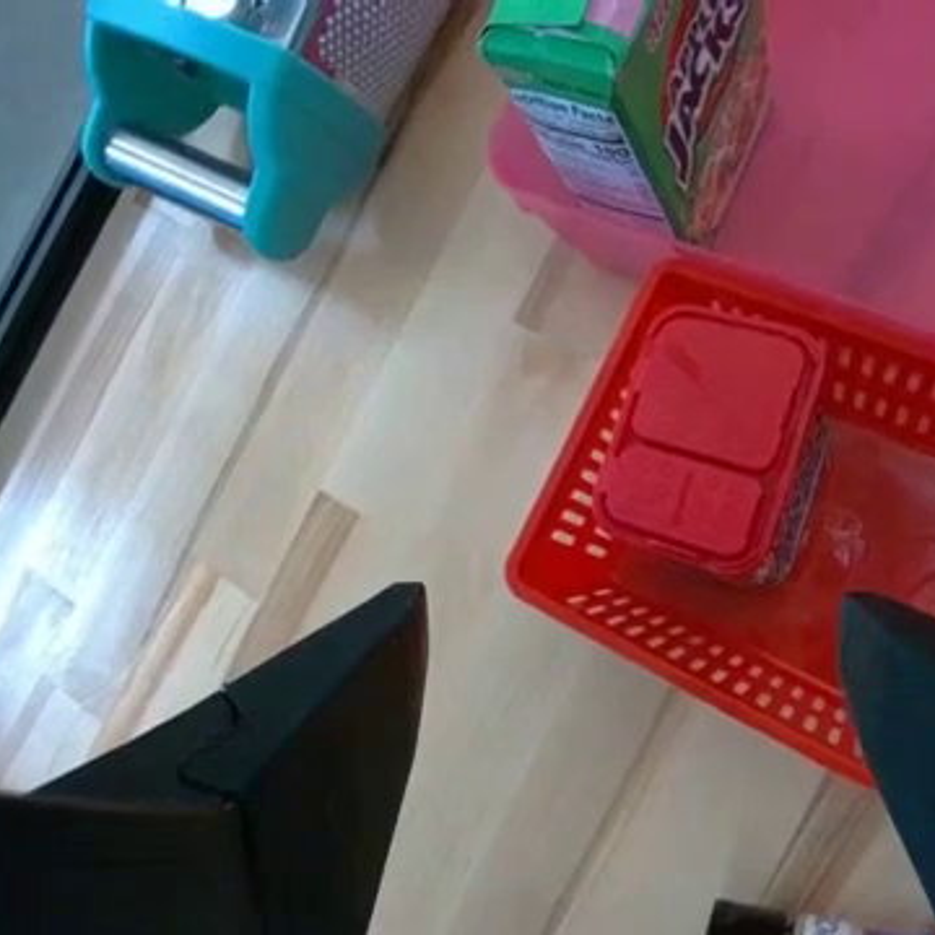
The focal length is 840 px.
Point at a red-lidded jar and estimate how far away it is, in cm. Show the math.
Pixel: (720, 440)
Opposite edges: (684, 562), (758, 321)
Size in pixels = √((758 - 684)² + (562 - 321)²) = 252 px
Physical size ≈ 6.4 cm
Depth = focal length × physical size / size in pixels = 840 × 6.4 / 252 = 21.3 cm
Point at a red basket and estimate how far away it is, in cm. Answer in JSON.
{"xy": [738, 645], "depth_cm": 27.9}
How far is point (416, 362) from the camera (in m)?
0.34
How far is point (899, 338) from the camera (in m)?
0.23
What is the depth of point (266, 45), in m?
0.29
